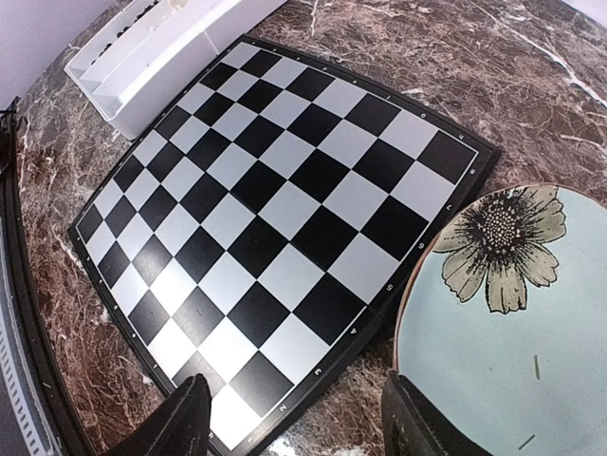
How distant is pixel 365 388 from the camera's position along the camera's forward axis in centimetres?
18.1

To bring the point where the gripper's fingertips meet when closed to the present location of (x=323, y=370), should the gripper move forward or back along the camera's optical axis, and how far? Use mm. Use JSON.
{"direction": "forward", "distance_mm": 83}

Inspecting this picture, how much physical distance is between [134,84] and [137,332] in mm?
306

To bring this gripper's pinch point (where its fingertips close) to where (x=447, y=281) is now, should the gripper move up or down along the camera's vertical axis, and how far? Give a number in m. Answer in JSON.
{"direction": "up", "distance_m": 0.021}

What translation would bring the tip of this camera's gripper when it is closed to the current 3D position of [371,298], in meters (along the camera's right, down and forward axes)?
(0.044, -0.011, 0.090)

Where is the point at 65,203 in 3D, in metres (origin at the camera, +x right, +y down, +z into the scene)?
(-0.273, -0.030, 0.321)

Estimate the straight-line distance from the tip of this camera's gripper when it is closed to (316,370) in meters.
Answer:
0.091

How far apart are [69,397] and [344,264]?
0.289 metres

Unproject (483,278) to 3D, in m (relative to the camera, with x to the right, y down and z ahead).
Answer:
(0.115, 0.030, 0.174)

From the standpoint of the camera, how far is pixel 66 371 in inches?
9.61

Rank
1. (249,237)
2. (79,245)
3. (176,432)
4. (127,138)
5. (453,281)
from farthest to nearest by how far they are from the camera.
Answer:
(127,138) > (79,245) > (249,237) > (453,281) > (176,432)

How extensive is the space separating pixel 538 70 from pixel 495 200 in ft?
0.550

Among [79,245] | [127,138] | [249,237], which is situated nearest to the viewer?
[249,237]

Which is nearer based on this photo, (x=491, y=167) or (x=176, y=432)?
(x=176, y=432)

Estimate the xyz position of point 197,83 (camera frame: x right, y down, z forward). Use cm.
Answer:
(-9.7, -14.6, 29.4)

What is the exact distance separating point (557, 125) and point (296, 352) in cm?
26.6

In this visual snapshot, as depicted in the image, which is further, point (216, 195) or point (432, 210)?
point (216, 195)

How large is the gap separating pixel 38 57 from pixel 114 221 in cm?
63.0

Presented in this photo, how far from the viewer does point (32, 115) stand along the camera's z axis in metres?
0.460

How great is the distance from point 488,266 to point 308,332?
0.118 metres

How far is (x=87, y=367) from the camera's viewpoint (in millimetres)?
239

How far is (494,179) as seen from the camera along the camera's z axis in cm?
20.1

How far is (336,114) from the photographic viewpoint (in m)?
0.234

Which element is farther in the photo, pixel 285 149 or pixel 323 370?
pixel 285 149

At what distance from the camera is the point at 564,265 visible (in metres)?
0.160

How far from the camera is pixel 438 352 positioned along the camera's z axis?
0.166 m

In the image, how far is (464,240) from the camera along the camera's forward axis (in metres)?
0.178
